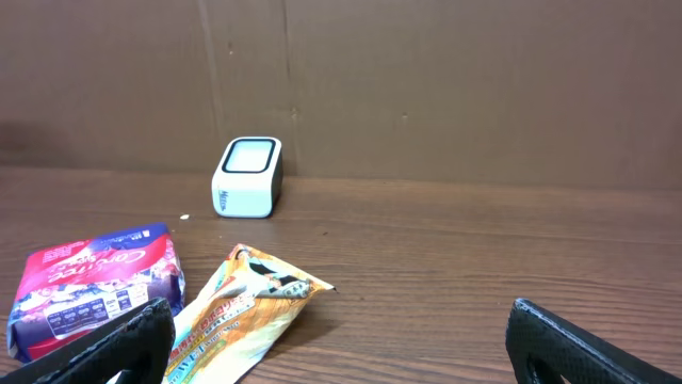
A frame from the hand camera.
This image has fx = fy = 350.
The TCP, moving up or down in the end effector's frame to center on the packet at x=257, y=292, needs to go 131 millimetres down.
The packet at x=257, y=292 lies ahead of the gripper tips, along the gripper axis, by 161 millimetres.
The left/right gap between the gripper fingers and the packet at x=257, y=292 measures 70 millimetres to the left.
